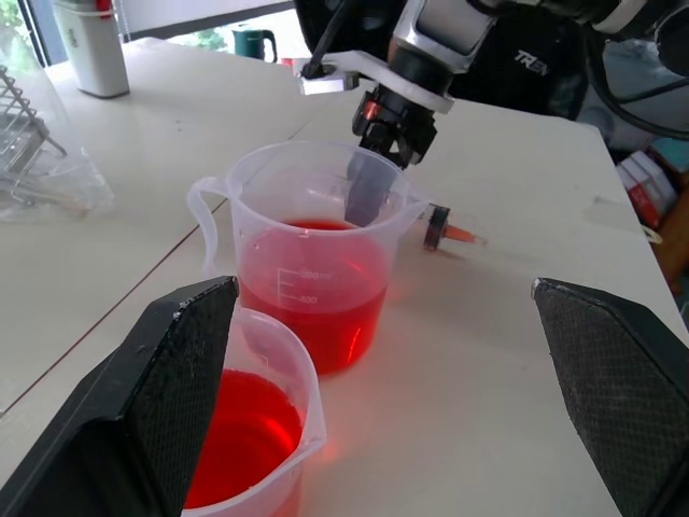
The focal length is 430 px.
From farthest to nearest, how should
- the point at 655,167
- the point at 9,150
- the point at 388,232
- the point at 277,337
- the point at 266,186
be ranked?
the point at 655,167 → the point at 9,150 → the point at 266,186 → the point at 388,232 → the point at 277,337

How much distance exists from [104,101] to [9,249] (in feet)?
0.954

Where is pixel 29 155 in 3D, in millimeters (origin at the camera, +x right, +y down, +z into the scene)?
(-254, -85, 337)

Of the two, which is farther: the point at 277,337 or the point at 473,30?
the point at 473,30

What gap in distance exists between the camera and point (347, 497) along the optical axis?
19.6 centimetres

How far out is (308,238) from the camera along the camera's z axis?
194mm

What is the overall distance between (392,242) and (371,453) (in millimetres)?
108

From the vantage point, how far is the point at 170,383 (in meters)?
0.065

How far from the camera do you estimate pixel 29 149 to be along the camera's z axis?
337 mm

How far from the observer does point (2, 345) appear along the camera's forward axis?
24.4cm

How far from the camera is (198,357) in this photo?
7.6 centimetres

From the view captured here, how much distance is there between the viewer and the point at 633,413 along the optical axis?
6.6 centimetres

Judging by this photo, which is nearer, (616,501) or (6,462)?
(616,501)

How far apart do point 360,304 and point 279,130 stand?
0.336 metres

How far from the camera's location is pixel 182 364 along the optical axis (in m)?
0.069

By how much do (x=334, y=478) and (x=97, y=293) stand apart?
0.197 metres

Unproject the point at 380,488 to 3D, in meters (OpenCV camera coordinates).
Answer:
(0.017, 0.108, 0.201)

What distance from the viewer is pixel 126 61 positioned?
0.639 metres

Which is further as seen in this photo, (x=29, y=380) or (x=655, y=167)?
(x=655, y=167)

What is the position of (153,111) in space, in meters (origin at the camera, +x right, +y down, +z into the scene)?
(-0.231, -0.181, 0.508)

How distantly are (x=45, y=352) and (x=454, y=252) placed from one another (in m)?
0.290

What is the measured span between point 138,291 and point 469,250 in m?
0.254

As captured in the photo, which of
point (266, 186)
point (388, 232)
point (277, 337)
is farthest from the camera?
point (266, 186)
